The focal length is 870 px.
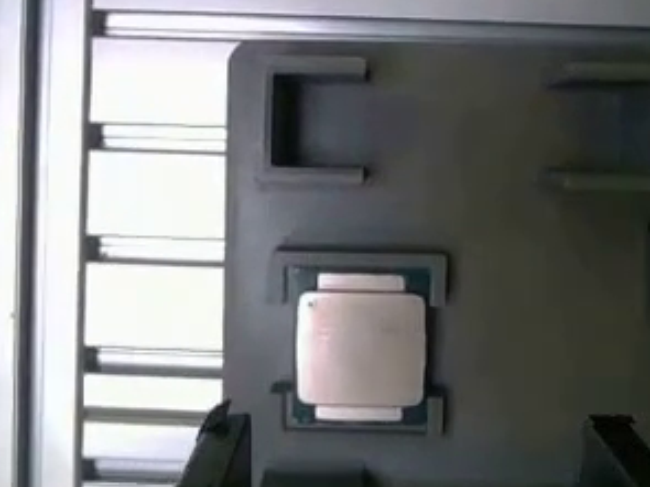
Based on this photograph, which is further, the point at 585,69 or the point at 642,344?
the point at 642,344

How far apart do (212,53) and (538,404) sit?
16.6 centimetres

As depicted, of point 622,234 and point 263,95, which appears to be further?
point 622,234

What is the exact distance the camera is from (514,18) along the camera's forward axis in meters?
0.294

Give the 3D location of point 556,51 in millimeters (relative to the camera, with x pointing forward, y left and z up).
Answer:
(289, -78, 65)

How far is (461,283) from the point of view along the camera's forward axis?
29.9 centimetres

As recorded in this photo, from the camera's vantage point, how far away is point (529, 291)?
0.978 feet

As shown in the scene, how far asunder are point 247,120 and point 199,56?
0.097ft

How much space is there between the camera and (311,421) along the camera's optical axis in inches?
11.67

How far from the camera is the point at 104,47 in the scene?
0.302m

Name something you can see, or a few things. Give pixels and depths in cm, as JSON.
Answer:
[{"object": "cpu", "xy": [360, 347], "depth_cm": 28.8}]

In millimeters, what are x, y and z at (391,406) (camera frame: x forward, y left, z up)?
(290, -22, -53)

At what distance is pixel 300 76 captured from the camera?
0.265 m

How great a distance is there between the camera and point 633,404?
30.1 cm

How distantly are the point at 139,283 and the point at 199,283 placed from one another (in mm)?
21

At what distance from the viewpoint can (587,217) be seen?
0.294m

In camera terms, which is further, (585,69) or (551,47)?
(551,47)

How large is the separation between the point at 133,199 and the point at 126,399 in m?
0.071
